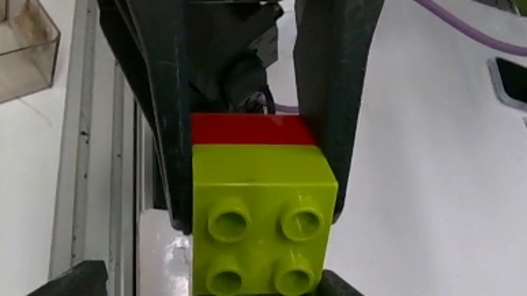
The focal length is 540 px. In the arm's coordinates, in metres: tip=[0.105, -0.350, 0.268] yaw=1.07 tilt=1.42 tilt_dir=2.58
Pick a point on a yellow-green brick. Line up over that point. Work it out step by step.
Yellow-green brick: pixel (266, 199)
Spot straight below the gripper: (202, 279)
Error right in the picture ≈ 0.002 m
Error up in the picture ≈ 0.002 m
Picture right, in the arm's axes = (cos(yaw), sin(yaw)) = (cos(1.07), sin(1.07)) = (0.480, 0.877)
Picture up, in the arm's axes = (-sin(yaw), cos(yaw)) = (-0.877, 0.480)
Move = error right * picture right + error up * picture up = 0.002 * (0.480, 0.877) + 0.002 * (-0.877, 0.480) = (-0.001, 0.003) m
Goal = tip + move = (0.105, -0.350) + (-0.001, 0.003) = (0.104, -0.347) m
Length of the move = sqrt((-0.001)^2 + 0.003^2) = 0.003 m
Lined up already (within 0.02 m)? 0.003 < 0.02, so yes
